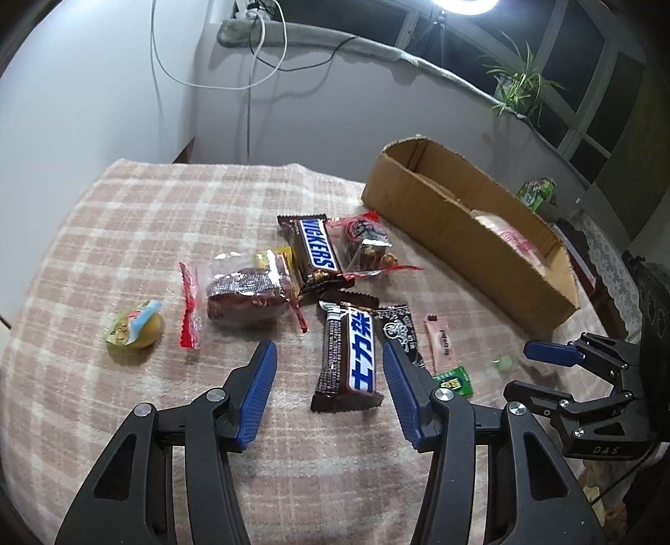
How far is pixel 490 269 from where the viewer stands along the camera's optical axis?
0.209m

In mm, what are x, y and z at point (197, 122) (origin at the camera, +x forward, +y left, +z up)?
(519, 354, 392)

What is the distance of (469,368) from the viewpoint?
0.566 feet

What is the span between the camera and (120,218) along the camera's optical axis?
0.169 metres

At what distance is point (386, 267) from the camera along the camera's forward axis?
0.179 meters

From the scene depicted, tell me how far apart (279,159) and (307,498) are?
711 millimetres

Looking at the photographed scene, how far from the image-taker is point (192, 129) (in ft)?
1.673

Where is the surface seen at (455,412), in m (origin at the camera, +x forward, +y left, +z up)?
(0.066, -0.038, -0.043)

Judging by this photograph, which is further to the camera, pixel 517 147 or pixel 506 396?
pixel 517 147

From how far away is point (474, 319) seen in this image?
0.208m

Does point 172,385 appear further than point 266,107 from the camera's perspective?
No

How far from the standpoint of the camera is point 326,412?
128mm

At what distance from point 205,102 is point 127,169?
1.376 ft

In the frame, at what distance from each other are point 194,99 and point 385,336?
0.672 meters

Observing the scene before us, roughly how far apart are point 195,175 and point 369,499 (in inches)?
12.05

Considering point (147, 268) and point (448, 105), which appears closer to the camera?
point (147, 268)

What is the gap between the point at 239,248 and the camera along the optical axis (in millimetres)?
187

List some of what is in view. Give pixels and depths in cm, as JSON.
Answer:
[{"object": "date pack", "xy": [247, 293], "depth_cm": 13.4}, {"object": "English Snickers", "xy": [316, 251], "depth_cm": 17.8}, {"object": "jelly cup", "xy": [134, 331], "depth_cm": 10.3}, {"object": "pink plaid cloth", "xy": [125, 235], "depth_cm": 16.2}]
